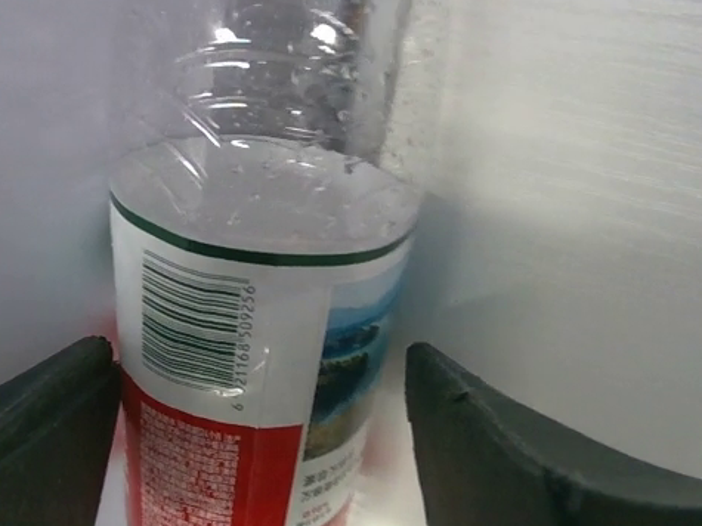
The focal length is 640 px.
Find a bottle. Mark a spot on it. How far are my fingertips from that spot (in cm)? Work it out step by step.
Where the fingertips would meet: at (259, 354), depth ≈ 14.9 cm
Bottle: at (265, 220), depth ≈ 11.3 cm
Forward = object depth − fingertip depth = 11.3 − 14.9 = -3.6 cm
Right of the fingertips ≈ 0.2 cm
Down from the fingertips ≈ -2.8 cm
Distance = √(forward² + right² + down²) = √((-3.6)² + 0.2² + (-2.8)²) = 4.6 cm
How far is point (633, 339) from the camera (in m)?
0.12
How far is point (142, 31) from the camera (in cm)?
13.4
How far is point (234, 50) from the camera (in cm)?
13.4
